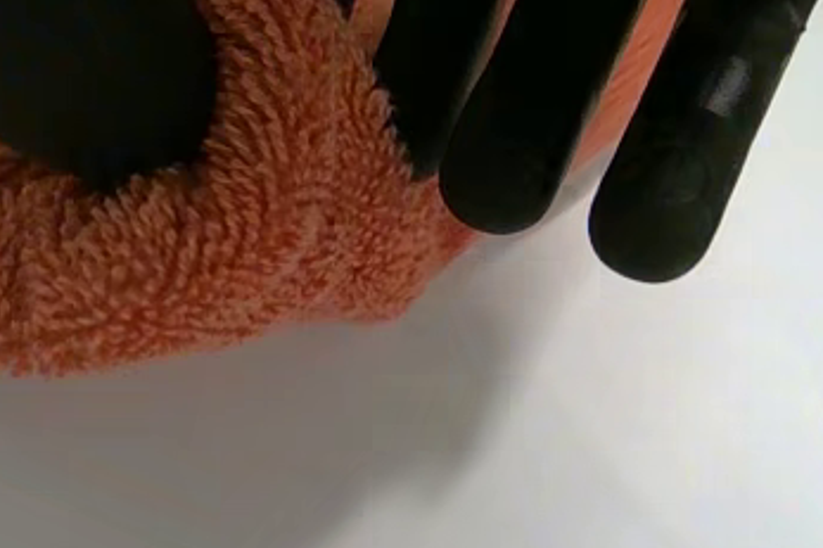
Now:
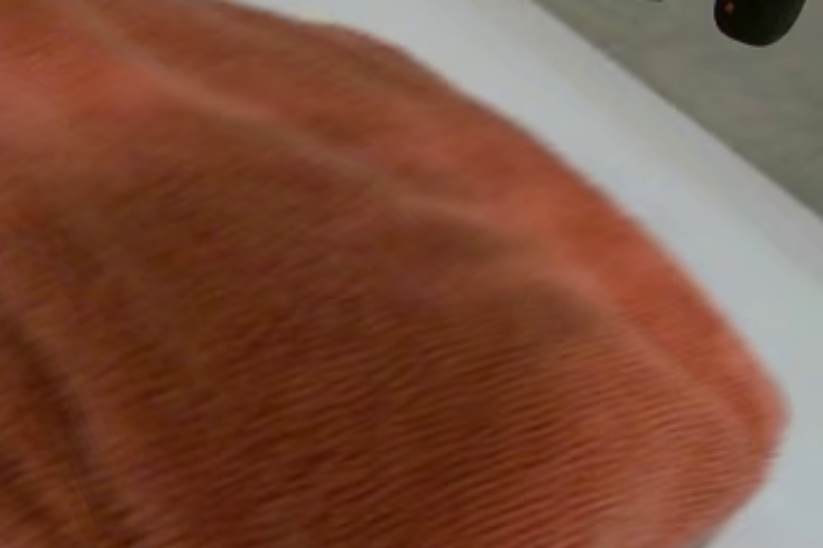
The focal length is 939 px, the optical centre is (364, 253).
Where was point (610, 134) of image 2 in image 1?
out of view
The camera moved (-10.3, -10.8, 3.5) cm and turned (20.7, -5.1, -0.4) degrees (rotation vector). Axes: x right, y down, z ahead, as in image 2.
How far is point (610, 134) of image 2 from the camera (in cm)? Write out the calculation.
In image 1: out of view, so can't triangulate
Depth by eye ≈ 56.5 cm
